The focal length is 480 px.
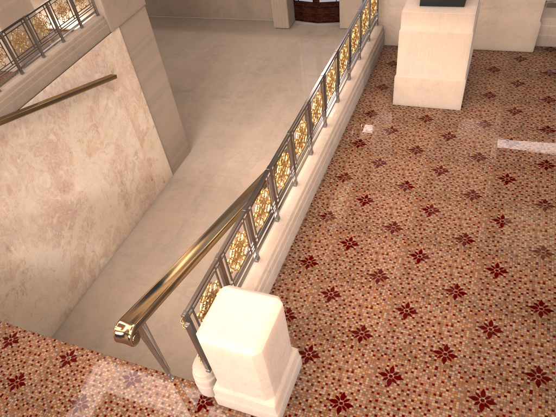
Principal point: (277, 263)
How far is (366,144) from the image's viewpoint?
15.7 ft

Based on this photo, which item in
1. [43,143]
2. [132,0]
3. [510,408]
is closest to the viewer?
[510,408]

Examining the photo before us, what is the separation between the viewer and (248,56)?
12725 mm

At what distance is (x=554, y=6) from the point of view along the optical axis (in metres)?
11.3

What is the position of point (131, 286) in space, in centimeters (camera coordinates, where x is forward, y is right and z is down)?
(793, -243, 39)

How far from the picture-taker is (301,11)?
13.5 m

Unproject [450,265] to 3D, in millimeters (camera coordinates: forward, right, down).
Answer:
(3680, 1326, 14)

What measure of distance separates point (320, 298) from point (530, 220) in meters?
1.84

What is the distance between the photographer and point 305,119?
13.2ft

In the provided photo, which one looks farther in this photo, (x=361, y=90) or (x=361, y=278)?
(x=361, y=90)

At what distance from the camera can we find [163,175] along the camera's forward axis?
30.9ft

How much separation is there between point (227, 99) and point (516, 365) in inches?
391

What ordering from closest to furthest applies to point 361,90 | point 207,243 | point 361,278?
point 207,243 < point 361,278 < point 361,90

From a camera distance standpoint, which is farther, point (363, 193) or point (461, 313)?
point (363, 193)

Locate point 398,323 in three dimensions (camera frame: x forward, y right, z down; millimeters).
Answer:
(3402, 859, 426)

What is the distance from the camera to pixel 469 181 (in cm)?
426

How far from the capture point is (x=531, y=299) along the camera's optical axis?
11.1 feet

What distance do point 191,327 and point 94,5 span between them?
6.42m

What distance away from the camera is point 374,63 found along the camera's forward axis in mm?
5728

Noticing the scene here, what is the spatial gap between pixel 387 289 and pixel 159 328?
4.62 meters

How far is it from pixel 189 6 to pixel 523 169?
13462 mm

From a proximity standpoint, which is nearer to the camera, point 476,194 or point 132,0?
point 476,194

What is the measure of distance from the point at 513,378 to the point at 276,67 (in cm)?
1088
